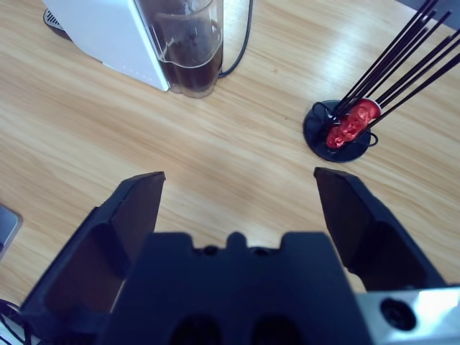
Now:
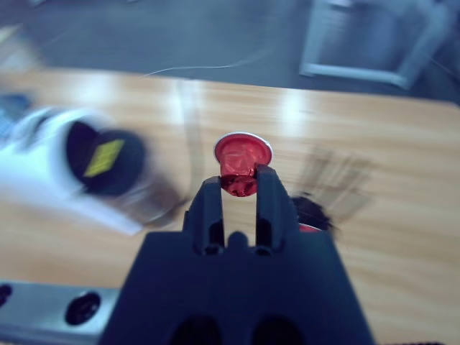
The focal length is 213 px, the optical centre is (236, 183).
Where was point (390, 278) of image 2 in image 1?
[406, 200]
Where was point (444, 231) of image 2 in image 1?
out of view
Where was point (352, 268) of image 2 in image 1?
[372, 182]
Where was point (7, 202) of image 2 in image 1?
[27, 33]
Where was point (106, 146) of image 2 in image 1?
out of view
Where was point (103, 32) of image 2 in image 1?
out of view
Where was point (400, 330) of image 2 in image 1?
hidden
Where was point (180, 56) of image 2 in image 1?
out of view
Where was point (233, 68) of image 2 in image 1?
out of view
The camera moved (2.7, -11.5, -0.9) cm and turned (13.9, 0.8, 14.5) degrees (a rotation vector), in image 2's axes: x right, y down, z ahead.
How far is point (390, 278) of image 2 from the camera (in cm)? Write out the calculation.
In image 1: (406, 200)
Lens distortion: small
With the camera's turn undone = (406, 200) rotated by (-13.9, -0.8, -14.5) degrees = (411, 208)
Parallax in y = 208 - 278 = -70 px
Pixels from centre = 208 - 183 = 25 px
Depth = (focal length * move down - pixels from centre * move ahead) / parallax = (213 * (-11.5) - 25 * (-0.9)) / (-70) = (-2449.5 - (-22.5)) / (-70) = -2427 / (-70) = 34.7 cm
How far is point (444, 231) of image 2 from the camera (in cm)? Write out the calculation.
In image 1: out of view, so can't triangulate
Depth: about 37.5 cm
